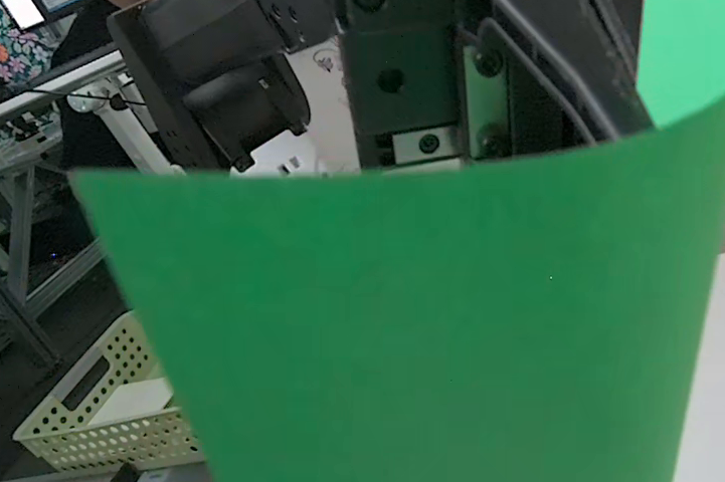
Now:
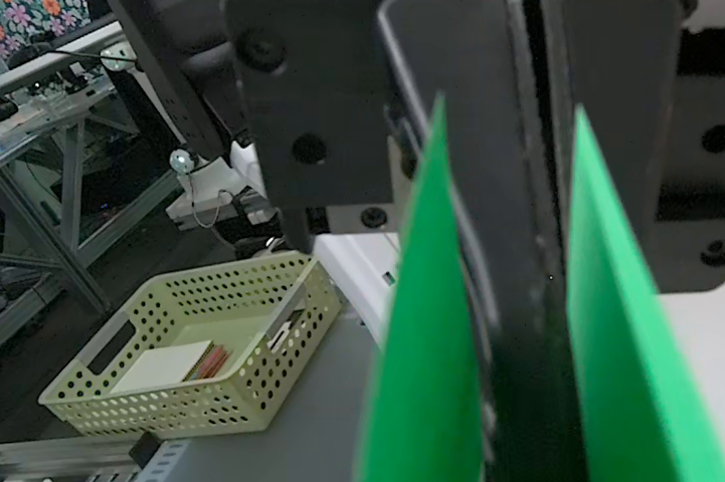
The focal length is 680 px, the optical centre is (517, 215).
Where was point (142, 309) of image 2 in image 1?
[115, 345]
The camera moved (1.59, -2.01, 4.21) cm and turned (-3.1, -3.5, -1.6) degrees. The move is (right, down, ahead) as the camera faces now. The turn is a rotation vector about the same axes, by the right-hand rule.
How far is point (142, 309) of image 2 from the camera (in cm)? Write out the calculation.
Match in image 1: (115, 345)
Lens distortion: small, but non-square pixels can throw off triangulation
Depth by eye ≈ 90.1 cm
